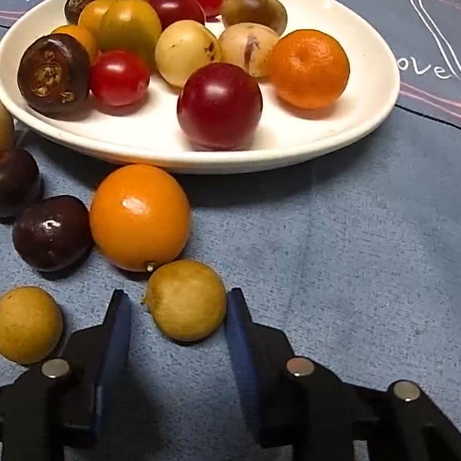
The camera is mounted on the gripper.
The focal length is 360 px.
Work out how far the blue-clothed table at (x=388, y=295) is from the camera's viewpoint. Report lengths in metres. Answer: 0.127m
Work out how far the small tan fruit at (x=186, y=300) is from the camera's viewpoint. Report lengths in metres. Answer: 0.109m
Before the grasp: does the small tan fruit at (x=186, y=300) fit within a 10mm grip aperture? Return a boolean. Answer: false
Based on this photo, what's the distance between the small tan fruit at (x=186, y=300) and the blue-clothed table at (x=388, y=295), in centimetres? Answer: 8.6cm
